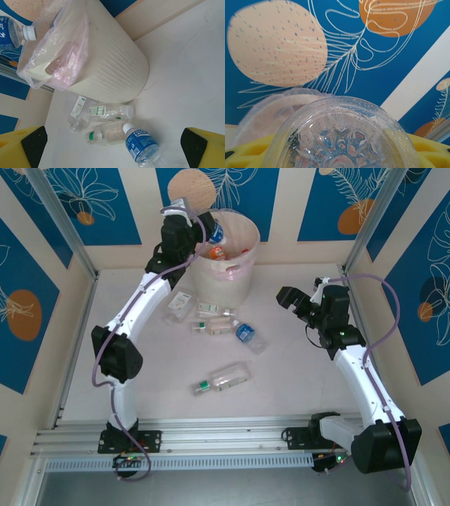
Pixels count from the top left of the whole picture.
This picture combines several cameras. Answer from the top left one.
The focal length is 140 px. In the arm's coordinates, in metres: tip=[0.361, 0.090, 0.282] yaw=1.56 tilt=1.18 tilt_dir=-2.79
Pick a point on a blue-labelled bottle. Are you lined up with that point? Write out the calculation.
Blue-labelled bottle: at (8, 33)
Going straight down, the gripper lands at: (205, 159)
Gap right in the image: about -0.196 m
Gap up in the image: about 0.203 m
Image right, in the arm's axes = (cos(yaw), sin(yaw)) = (cos(1.56), sin(1.56)) = (0.011, 1.000)
Image up, in the arm's axes = (-sin(yaw), cos(yaw)) = (-1.000, 0.011)
Move = gap right * image right + gap up * image up = -0.196 * (0.011, 1.000) + 0.203 * (-1.000, 0.011) = (-0.205, -0.194) m
New position = tip + move = (0.361, 0.090) + (-0.205, -0.194) = (0.156, -0.104) m
Length of the move = sqrt((-0.205)^2 + (-0.194)^2) = 0.282 m
Lined up (within 0.02 m)? 0.282 >= 0.02, so no
